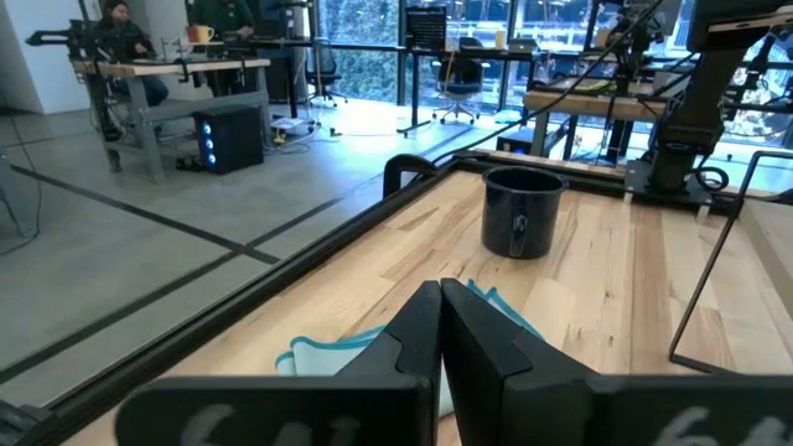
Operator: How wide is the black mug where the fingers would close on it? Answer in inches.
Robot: 3.3
